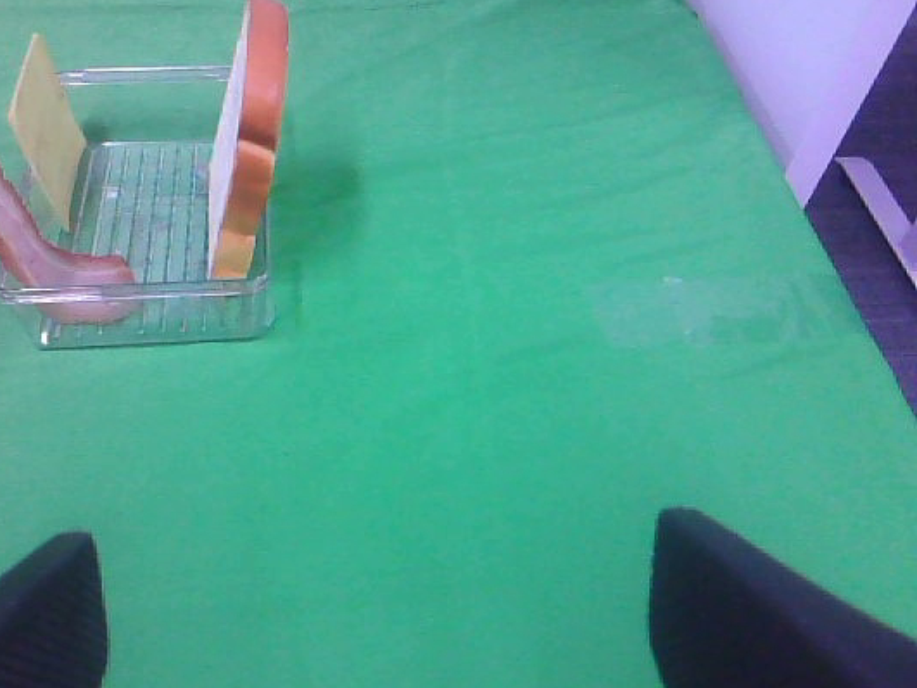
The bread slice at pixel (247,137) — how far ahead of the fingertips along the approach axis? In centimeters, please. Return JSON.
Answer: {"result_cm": 31.1}
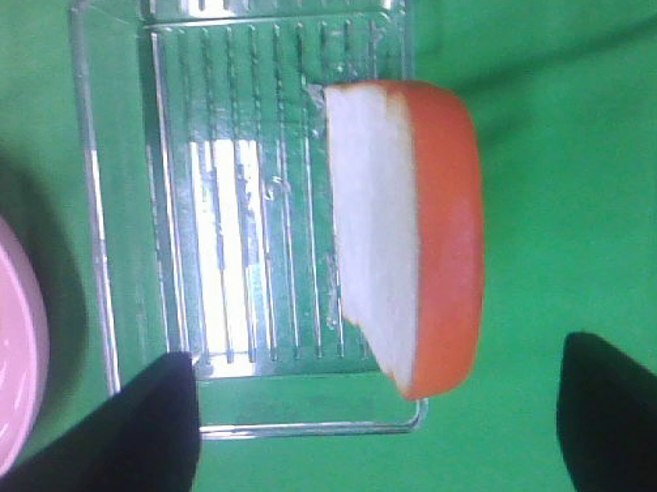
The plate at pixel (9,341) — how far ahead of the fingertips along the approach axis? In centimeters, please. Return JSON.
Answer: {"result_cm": 18.1}
